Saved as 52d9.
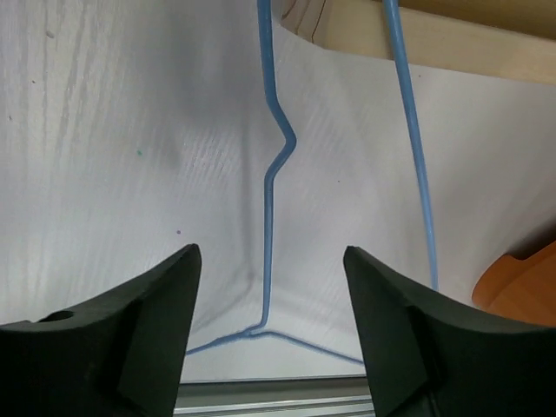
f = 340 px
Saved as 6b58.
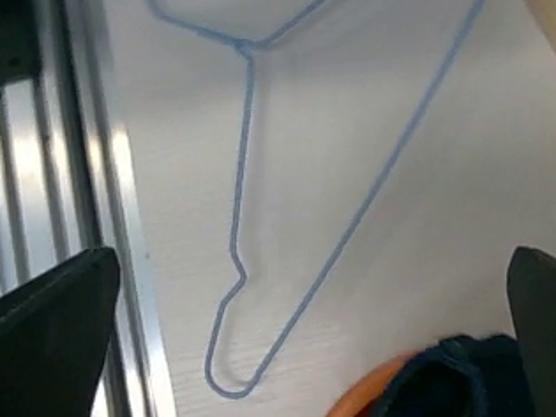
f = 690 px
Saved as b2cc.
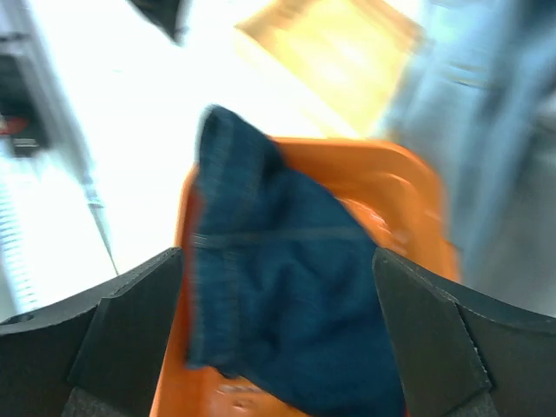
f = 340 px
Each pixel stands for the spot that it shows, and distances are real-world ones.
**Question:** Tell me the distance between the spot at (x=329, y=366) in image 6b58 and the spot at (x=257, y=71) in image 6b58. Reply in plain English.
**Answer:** About 8.1 inches, straight-line.

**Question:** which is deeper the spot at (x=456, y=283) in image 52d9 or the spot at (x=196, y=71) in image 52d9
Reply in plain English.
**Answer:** It's the spot at (x=456, y=283) in image 52d9.

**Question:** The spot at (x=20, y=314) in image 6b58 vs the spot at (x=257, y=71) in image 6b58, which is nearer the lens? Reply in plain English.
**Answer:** That would be the spot at (x=20, y=314) in image 6b58.

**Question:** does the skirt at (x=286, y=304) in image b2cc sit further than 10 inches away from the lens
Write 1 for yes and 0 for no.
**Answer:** 1

